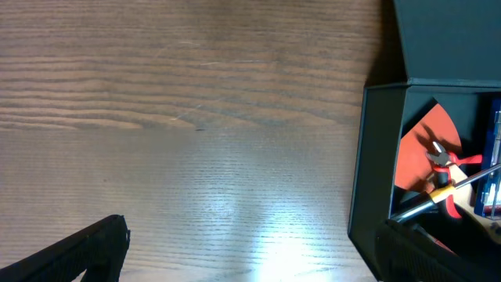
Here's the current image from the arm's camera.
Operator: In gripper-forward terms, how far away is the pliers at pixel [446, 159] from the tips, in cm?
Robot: 15.2
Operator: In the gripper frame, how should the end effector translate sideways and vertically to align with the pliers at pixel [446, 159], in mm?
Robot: 198 to the right / 57 down
